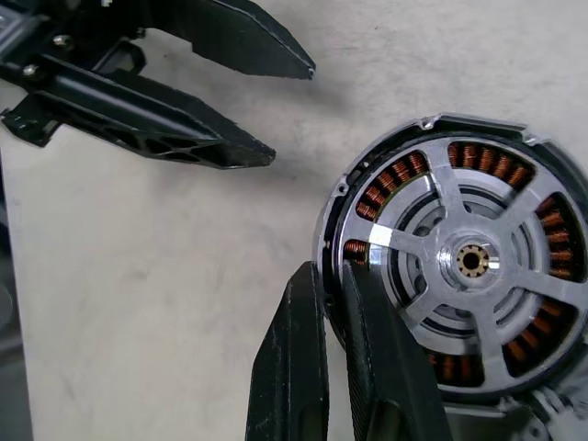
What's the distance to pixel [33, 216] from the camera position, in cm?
20.1 centimetres
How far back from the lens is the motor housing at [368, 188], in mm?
103 millimetres
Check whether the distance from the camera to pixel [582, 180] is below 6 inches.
yes
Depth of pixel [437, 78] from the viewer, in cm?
17.8 centimetres
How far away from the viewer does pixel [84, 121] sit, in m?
0.115 metres
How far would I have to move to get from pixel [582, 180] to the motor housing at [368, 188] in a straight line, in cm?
5.5 centimetres
